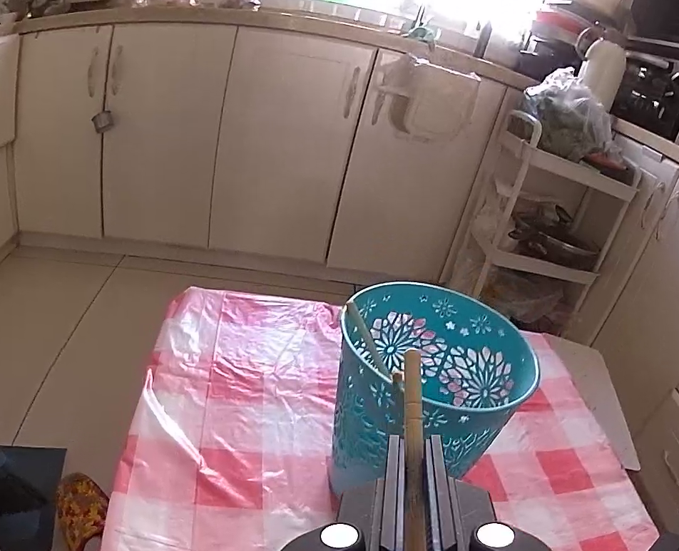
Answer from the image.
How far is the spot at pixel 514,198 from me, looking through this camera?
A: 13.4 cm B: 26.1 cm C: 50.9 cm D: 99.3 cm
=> D
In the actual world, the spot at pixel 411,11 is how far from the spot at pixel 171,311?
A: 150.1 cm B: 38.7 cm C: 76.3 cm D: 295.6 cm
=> A
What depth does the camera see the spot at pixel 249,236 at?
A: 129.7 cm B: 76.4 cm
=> A
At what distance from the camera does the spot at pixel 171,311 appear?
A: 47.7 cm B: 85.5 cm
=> A
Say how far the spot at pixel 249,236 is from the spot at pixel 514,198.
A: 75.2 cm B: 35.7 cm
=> A
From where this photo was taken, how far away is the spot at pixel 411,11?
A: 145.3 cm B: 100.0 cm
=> A
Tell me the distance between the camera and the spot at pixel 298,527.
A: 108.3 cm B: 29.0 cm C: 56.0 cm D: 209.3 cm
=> B
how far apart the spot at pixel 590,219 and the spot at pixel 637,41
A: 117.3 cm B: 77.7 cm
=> B
